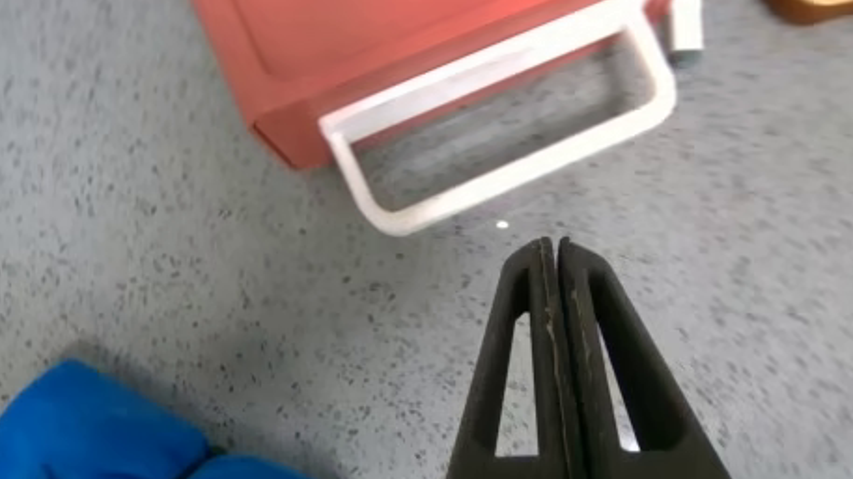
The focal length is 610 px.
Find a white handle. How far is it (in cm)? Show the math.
Position in the image: (616, 17)
Edges: (347, 183), (660, 49)
Span in the image = √((660 - 347)² + (183 - 49)²) = 340 px
Physical span ≈ 14.9 cm
Depth = focal length · physical span / span in the image = 610 · 14.9 / 340 = 26.7 cm
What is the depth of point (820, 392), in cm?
30.8
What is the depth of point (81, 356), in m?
0.278
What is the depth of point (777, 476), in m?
0.303
